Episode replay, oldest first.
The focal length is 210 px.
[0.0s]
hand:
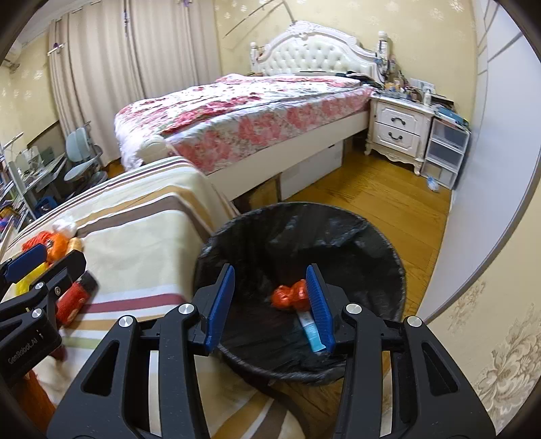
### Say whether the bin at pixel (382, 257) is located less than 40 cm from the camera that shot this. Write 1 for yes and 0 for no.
1

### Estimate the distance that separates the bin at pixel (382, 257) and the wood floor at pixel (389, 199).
The 3D distance between the bin at pixel (382, 257) and the wood floor at pixel (389, 199) comes to 113.7 cm.

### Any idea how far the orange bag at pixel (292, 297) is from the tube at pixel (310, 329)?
The distance from the orange bag at pixel (292, 297) to the tube at pixel (310, 329) is 6.2 cm.

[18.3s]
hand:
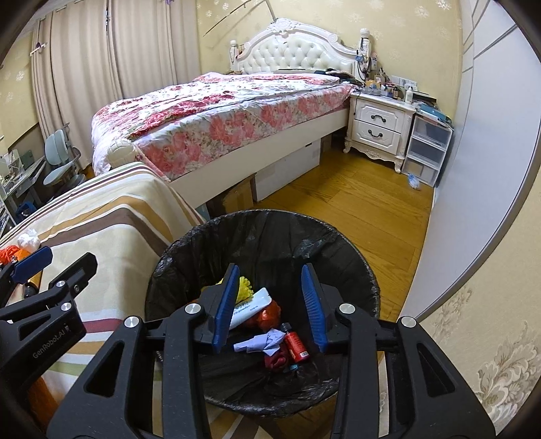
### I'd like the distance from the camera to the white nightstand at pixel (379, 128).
The white nightstand at pixel (379, 128) lies at roughly 135.9 cm from the camera.

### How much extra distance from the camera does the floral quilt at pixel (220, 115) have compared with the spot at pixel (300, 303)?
Behind the spot at pixel (300, 303), at a greater camera distance, sits the floral quilt at pixel (220, 115), by 42.2 cm.

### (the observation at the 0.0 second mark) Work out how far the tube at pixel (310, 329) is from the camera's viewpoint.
The picture puts the tube at pixel (310, 329) at a depth of 29.2 cm.

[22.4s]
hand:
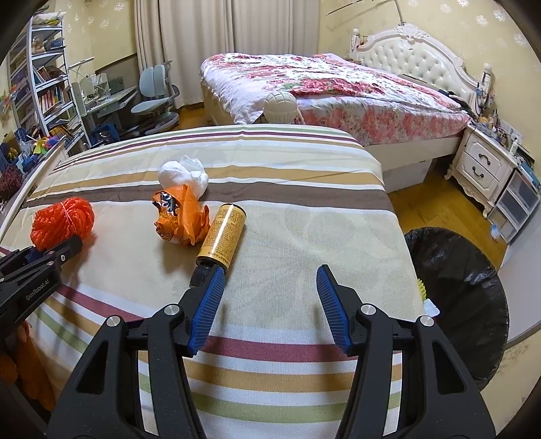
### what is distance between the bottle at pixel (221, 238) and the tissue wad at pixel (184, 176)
Between the bottle at pixel (221, 238) and the tissue wad at pixel (184, 176), the distance is 7.8 cm.

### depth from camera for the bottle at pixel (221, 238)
Looking through the camera, the bottle at pixel (221, 238) is about 14.3 cm away.

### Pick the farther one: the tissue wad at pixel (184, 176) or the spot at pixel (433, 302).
Measured from the camera, the farther of the tissue wad at pixel (184, 176) and the spot at pixel (433, 302) is the spot at pixel (433, 302).

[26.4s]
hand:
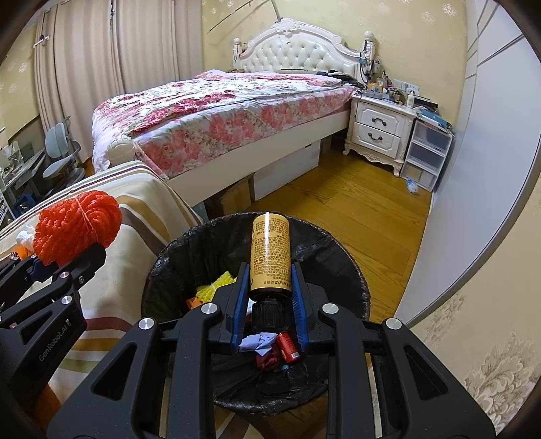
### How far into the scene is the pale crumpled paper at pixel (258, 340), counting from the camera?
The distance from the camera to the pale crumpled paper at pixel (258, 340) is 25.7 cm.

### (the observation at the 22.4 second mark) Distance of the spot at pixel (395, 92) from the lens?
In camera coordinates, the spot at pixel (395, 92) has a depth of 71.7 cm.

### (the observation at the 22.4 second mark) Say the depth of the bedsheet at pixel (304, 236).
The bedsheet at pixel (304, 236) sits 16.9 cm from the camera.

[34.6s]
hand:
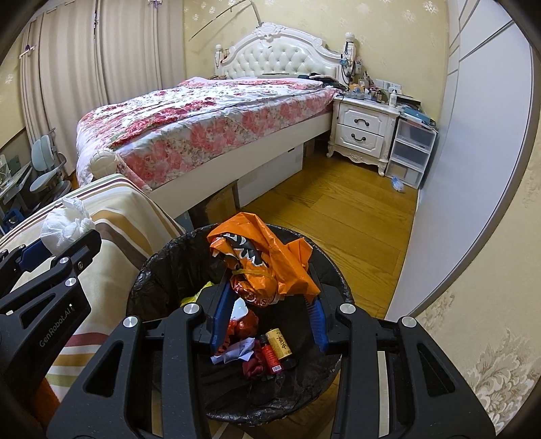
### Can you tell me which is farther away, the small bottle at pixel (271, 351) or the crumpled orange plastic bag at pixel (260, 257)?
Of the small bottle at pixel (271, 351) and the crumpled orange plastic bag at pixel (260, 257), the camera is farther from the small bottle.

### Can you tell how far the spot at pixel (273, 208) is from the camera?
Along the camera's viewing axis, the spot at pixel (273, 208) is 123.5 cm out.

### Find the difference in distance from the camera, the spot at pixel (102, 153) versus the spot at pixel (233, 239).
The distance from the camera to the spot at pixel (102, 153) minus the distance to the spot at pixel (233, 239) comes out to 32.9 cm.

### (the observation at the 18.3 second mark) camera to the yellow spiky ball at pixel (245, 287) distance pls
The picture puts the yellow spiky ball at pixel (245, 287) at a depth of 29.9 cm.

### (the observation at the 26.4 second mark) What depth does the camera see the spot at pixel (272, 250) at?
The picture puts the spot at pixel (272, 250) at a depth of 11.5 cm.

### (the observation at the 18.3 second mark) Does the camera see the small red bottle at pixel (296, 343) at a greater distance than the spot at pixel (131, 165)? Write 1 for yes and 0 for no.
0

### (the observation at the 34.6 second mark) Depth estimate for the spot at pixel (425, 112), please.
In camera coordinates, the spot at pixel (425, 112) has a depth of 128.6 cm.

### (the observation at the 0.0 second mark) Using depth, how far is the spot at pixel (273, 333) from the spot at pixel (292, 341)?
The spot at pixel (292, 341) lies at a distance from the spot at pixel (273, 333) of about 3.4 cm.

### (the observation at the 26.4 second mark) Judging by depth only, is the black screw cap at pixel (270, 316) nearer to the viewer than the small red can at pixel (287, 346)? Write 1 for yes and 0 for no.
1

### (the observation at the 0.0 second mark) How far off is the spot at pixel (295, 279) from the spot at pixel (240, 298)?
The actual distance between the spot at pixel (240, 298) and the spot at pixel (295, 279) is close to 10.0 cm.

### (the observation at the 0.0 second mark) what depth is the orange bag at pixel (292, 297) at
From the lens, the orange bag at pixel (292, 297) is about 32.3 cm away.

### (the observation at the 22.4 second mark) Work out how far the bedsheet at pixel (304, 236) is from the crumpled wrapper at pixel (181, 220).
A straight line from the bedsheet at pixel (304, 236) to the crumpled wrapper at pixel (181, 220) would be 9.7 cm long.

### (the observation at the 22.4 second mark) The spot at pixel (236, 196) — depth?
Looking through the camera, the spot at pixel (236, 196) is about 20.4 cm away.

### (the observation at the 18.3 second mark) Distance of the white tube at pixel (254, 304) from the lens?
Along the camera's viewing axis, the white tube at pixel (254, 304) is 28.9 cm out.

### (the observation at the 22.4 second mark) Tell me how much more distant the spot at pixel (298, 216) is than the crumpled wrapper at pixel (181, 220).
Along the optical axis, the spot at pixel (298, 216) is offset behind the crumpled wrapper at pixel (181, 220) by 4.8 cm.

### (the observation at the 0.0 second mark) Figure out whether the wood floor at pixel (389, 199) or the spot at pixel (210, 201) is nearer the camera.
Of the spot at pixel (210, 201) and the wood floor at pixel (389, 199), nearest the camera position is the spot at pixel (210, 201).

